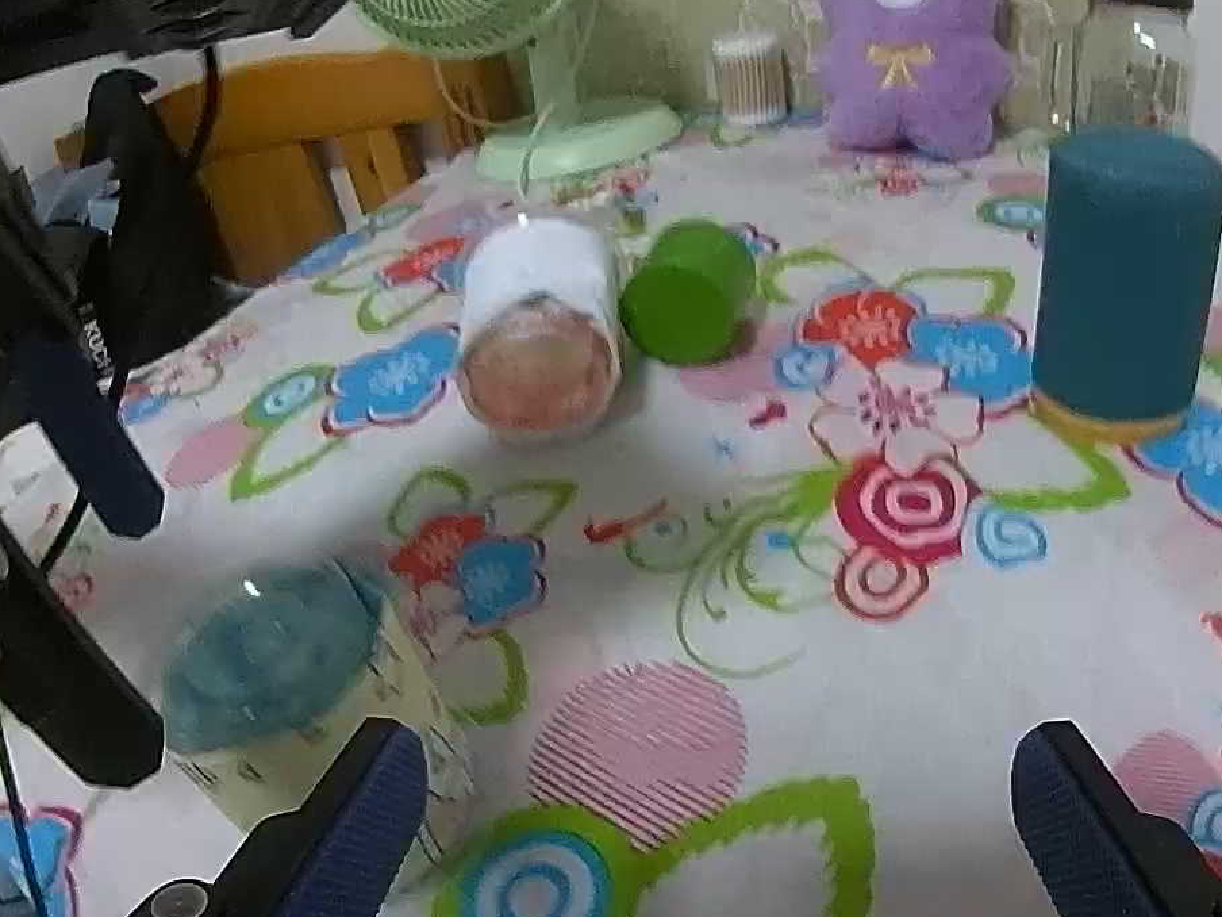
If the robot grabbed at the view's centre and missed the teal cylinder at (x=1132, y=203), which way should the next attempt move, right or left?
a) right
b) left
a
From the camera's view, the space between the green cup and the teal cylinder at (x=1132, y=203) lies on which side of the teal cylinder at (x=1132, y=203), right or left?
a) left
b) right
a
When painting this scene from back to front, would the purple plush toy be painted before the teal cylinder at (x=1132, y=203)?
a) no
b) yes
b
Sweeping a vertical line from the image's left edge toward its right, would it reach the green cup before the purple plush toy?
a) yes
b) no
a
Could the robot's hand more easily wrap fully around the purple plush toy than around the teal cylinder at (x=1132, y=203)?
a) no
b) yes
a
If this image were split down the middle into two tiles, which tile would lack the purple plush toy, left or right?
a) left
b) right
a
